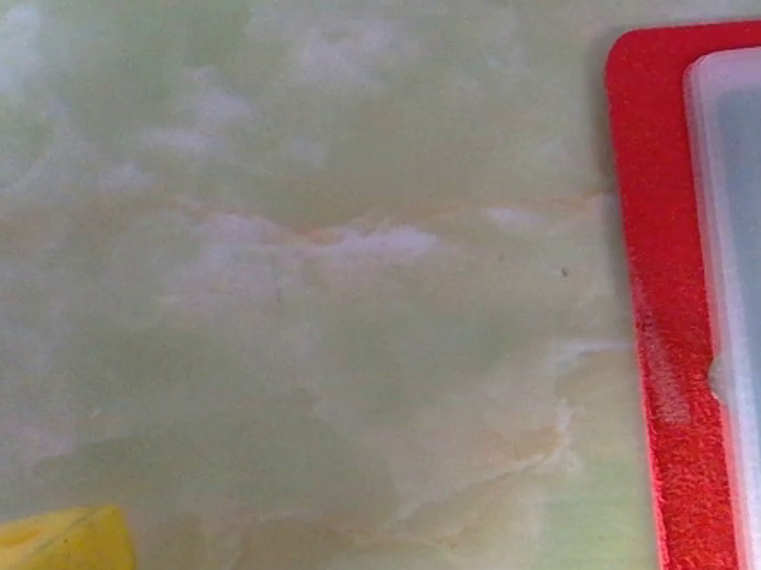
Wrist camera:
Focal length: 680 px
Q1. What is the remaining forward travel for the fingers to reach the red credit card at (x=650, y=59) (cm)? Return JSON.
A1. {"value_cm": 4.3}

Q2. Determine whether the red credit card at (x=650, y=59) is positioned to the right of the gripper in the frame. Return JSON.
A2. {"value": true}

